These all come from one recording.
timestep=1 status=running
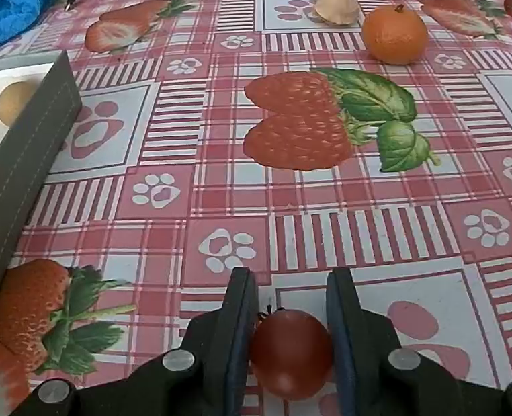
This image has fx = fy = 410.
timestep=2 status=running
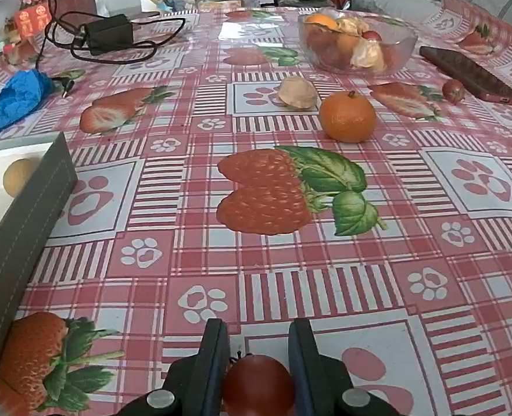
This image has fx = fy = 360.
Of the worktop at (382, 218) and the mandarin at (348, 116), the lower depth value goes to the worktop.
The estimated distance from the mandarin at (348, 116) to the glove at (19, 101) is 0.312 metres.
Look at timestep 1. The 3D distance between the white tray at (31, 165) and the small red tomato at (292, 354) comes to 0.134 metres.
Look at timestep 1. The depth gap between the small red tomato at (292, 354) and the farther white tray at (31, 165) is 0.064 metres.
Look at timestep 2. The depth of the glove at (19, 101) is 0.295 metres.
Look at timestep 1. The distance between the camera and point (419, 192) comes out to 0.153 metres.
